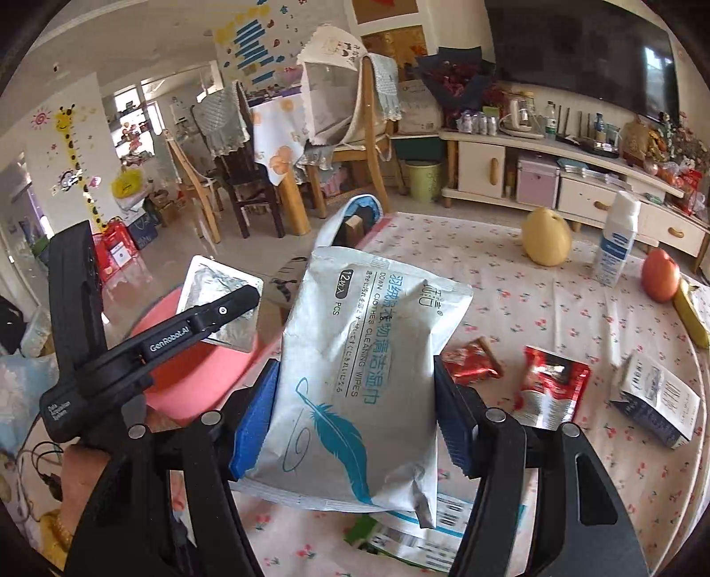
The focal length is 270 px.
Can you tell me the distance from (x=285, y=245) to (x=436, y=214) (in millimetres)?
851

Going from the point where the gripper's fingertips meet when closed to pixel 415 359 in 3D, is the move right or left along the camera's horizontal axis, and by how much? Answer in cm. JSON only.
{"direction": "right", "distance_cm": 2.4}

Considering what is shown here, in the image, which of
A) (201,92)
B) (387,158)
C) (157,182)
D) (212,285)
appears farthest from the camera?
(201,92)

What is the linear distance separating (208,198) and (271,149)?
732mm

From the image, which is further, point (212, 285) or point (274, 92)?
point (274, 92)

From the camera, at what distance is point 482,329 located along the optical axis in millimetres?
277

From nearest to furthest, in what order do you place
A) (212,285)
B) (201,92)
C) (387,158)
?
(212,285), (387,158), (201,92)

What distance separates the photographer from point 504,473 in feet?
0.159

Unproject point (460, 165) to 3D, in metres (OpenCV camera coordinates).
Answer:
(0.540, -0.670, 1.242)

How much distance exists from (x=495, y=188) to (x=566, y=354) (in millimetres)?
1263

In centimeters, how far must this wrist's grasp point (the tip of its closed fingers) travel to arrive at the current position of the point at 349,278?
4.4

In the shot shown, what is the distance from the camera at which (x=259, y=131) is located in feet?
3.478

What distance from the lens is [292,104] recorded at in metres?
1.070

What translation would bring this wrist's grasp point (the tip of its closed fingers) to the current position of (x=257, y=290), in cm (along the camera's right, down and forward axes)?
(-8.0, -4.0, 7.9)

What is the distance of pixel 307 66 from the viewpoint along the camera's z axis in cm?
86.1

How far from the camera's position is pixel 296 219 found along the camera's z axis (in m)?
1.452

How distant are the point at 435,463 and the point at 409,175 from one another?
5.380 feet

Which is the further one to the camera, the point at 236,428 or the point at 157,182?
the point at 157,182

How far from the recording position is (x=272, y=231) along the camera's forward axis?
1.647m

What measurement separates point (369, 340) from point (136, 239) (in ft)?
10.533

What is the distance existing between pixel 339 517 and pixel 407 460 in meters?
0.136

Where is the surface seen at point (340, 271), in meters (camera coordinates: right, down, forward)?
(-0.008, -0.011, 0.134)

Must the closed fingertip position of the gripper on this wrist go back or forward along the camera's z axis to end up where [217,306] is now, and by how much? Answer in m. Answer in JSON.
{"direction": "forward", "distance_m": 0.037}

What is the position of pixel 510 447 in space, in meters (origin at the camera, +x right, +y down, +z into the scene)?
(0.041, 0.041, 0.057)

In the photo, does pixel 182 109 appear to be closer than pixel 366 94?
No

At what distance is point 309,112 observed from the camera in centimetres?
102.2

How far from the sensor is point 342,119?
117.8 centimetres
